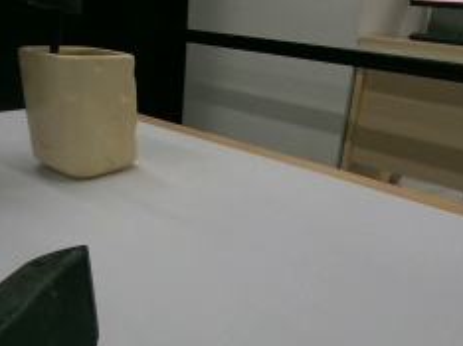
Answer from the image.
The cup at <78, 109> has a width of 9.8 cm.
